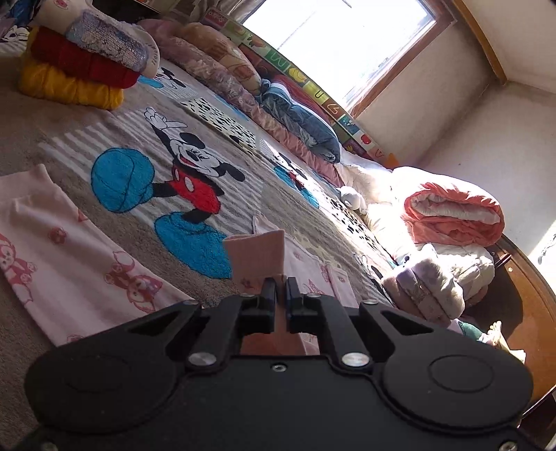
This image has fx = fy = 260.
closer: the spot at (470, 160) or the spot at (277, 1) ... spot at (277, 1)
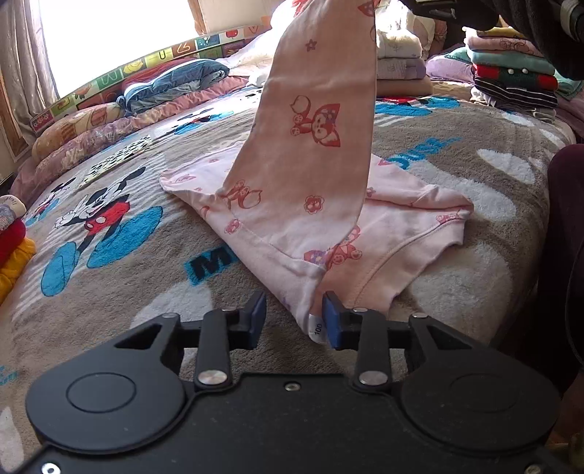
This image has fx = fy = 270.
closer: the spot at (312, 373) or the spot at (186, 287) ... spot at (312, 373)
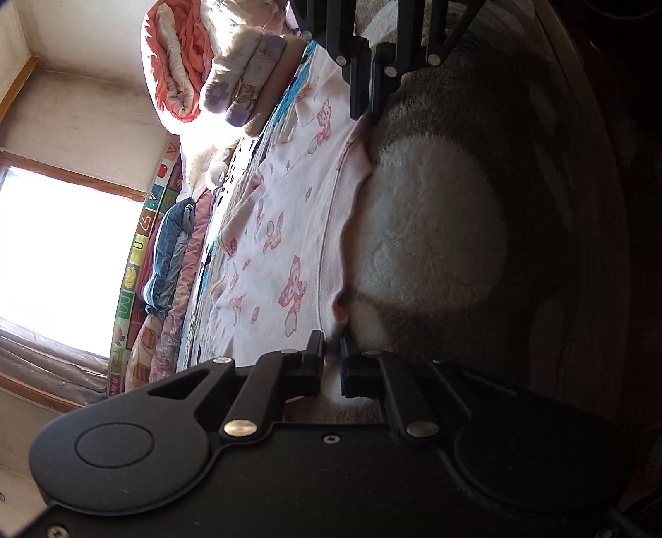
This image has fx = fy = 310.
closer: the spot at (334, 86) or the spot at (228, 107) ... spot at (334, 86)
